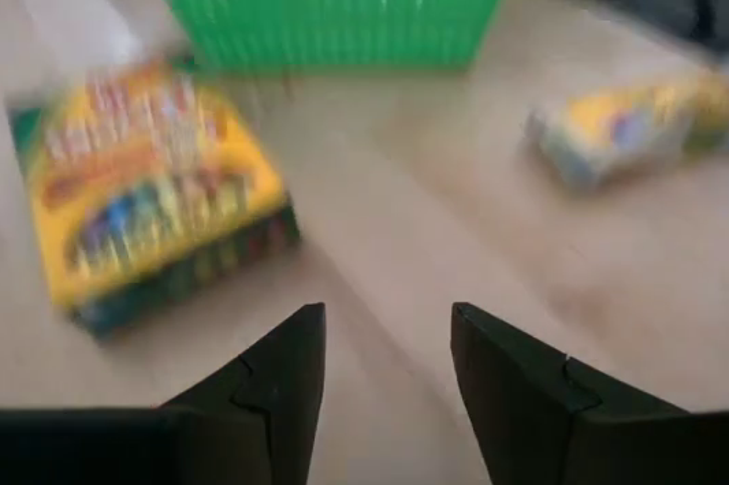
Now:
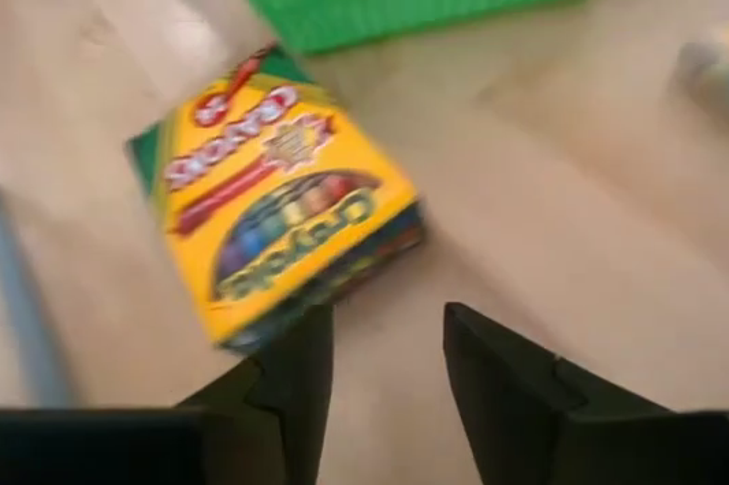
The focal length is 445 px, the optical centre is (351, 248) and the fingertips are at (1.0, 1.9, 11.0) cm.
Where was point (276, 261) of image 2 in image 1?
[144, 243]
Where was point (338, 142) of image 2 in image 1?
[228, 147]
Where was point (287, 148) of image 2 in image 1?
[178, 145]
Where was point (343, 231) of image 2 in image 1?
[216, 224]
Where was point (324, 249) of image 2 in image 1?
[193, 237]
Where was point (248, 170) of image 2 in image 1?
[133, 158]
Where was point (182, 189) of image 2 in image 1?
[61, 166]
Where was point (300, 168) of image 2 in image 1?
[186, 164]
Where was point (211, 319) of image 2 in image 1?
[59, 286]
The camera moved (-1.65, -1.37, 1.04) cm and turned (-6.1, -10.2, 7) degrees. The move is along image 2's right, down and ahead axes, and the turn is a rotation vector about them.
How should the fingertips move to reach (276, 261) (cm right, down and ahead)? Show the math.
In image 1: (144, 243)
Lens distortion: small
With the camera's turn undone = (144, 243) rotated by (6.1, 10.2, -7) degrees = (231, 216)
Parallax in x = 231 - 276 = -45 px
Pixels from centre = 231 - 351 = -120 px
Depth = (focal length × move right - pixels from centre × move ahead) / parallax = (445 × (-1.65) - (-120) × 1.04) / (-45) = (-734.25 - (-124.8)) / (-45) = -609.45 / (-45) = 13.5 cm
Right of the camera = (x - centre x) × depth / focal length = (276 - 351) × 13.5 / 445 = -2.3 cm
Down from the camera = (y - centre y) × depth / focal length = (261 - 248) × 13.5 / 445 = 0.4 cm
Offset = (right, down, depth) - fingertips = (-2.3, 0.4, 13.5) - (1.0, 1.9, 11.0) = (-3.3, -1.5, 2.5) cm
Would the fingertips close on that exact spot? no
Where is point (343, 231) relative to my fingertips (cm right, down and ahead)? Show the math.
In image 1: (216, 224)
Lens distortion: small
With the camera's turn undone = (216, 224) rotated by (6.1, 10.2, -7) degrees = (293, 189)
Parallax in x = 293 - 343 = -50 px
Pixels from centre = 293 - 351 = -58 px
Depth = (focal length × move right - pixels from centre × move ahead) / parallax = (445 × (-1.65) - (-58) × 1.04) / (-50) = (-734.25 - (-60.32)) / (-50) = -673.93 / (-50) = 13.5 cm
Right of the camera = (x - centre x) × depth / focal length = (343 - 351) × 13.5 / 445 = -0.2 cm
Down from the camera = (y - centre y) × depth / focal length = (231 - 248) × 13.5 / 445 = -0.5 cm
Offset = (right, down, depth) - fingertips = (-0.2, -0.5, 13.5) - (1.0, 1.9, 11.0) = (-1.2, -2.4, 2.5) cm
Would the fingertips close on that exact spot? no
